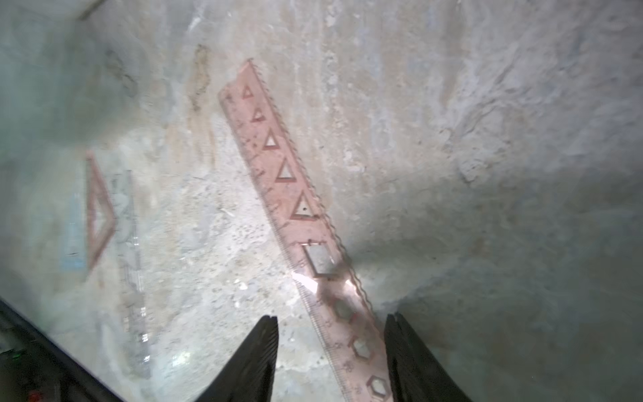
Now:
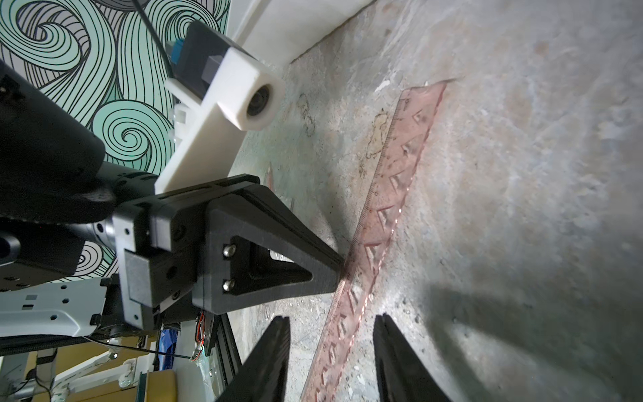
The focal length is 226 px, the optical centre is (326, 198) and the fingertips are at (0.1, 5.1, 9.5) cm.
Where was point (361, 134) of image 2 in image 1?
[187, 74]
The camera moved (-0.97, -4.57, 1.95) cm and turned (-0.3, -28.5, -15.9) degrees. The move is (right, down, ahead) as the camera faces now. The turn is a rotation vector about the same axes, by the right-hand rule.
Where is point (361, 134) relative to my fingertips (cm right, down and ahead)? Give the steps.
Match in image 1: (187, 74)
Lens distortion: small
With the camera's turn undone = (187, 74) rotated by (0.3, 28.5, 15.9) degrees = (345, 72)
Shift in y = 72 - 134 = -62 px
Pixels from centre = 72 - 198 = -126 px
Depth = (focal length * move down - pixels from centre * move ahead) / shift = (226 * (-4.57) - (-126) * 1.95) / (-62) = (-1032.82 - (-245.7)) / (-62) = -787.12 / (-62) = 12.7 cm
Right of the camera ≈ 1.9 cm
Down from the camera ≈ -3.3 cm
From the fingertips = (right, down, depth) - fingertips = (1.9, -3.3, 12.7) - (0.1, 5.1, 9.5) = (1.8, -8.4, 3.2) cm
If I closed now, would that point be between the fingertips? no
